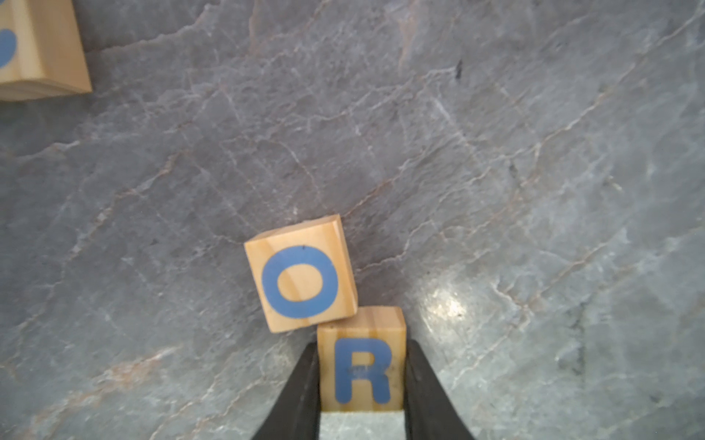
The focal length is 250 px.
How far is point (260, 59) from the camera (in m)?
0.081
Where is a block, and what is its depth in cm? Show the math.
Pixel: (299, 259)
Opposite edges: (291, 226), (313, 324)
Size in the image = √((313 − 291)² + (324 − 226)²) = 100 px
True size ≈ 3.1 cm
Distance = focal length × true size / size in the image = 250 × 3.1 / 100 = 7.8 cm
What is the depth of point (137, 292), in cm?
9.4
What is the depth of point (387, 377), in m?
0.082
